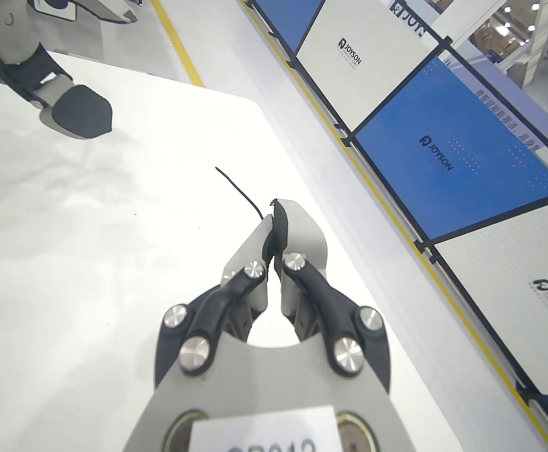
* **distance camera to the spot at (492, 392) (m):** 1.54
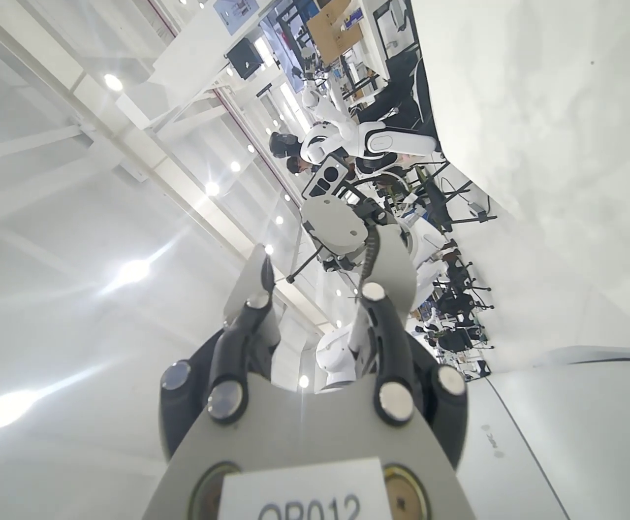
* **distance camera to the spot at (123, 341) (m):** 3.80
